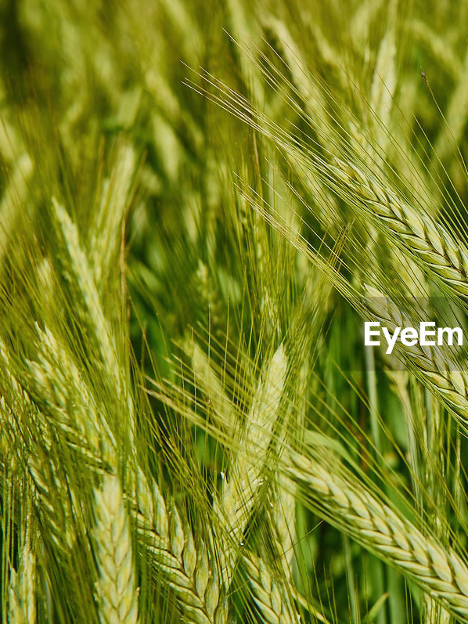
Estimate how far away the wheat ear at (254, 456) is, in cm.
64.9
